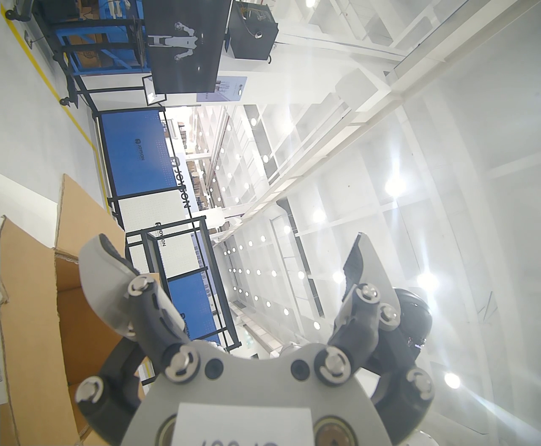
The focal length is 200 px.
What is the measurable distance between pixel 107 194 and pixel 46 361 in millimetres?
3574

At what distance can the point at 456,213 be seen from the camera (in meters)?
2.494

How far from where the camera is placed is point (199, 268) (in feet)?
10.462

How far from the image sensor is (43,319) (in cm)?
18.4

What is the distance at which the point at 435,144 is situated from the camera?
2587 mm

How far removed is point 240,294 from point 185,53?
5931 mm

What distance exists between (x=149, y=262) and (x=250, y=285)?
5.747 meters

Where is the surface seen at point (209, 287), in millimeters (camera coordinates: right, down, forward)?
(-771, 966, 3195)

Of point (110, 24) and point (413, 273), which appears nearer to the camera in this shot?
point (110, 24)

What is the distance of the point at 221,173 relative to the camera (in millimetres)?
5945

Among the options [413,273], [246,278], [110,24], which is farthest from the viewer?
[246,278]

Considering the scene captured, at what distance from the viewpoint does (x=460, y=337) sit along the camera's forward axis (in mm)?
2596

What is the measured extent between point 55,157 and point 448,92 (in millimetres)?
4415

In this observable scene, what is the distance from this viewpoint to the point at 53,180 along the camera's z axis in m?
1.647

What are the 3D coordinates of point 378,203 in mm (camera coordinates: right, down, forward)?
(2117, -405, 3511)

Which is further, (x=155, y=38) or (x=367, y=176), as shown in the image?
(x=367, y=176)

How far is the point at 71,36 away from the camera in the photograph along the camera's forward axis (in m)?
1.858

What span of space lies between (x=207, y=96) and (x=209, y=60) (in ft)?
3.493

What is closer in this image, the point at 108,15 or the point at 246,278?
the point at 108,15

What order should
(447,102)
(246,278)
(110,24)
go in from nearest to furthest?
(110,24)
(447,102)
(246,278)

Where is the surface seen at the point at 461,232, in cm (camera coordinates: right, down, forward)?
(262.4, 7.4, 247.0)

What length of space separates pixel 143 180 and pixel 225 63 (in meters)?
2.200

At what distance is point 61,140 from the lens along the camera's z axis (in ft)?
6.205
